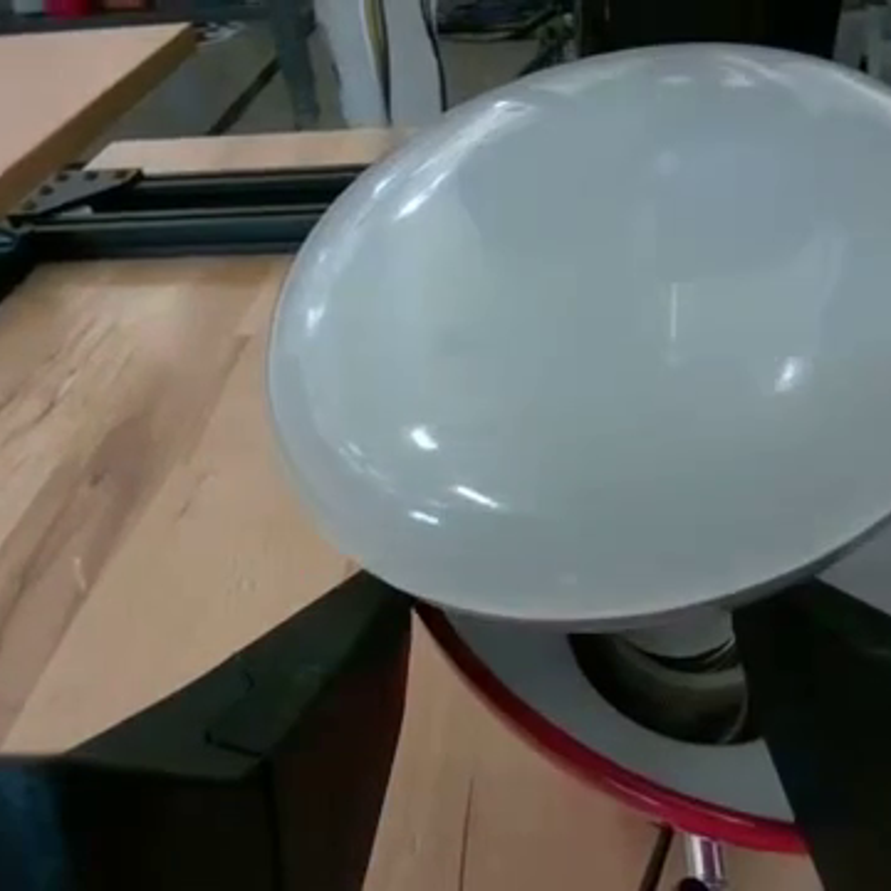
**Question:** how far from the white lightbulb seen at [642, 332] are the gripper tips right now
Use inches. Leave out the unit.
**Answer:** 1.5

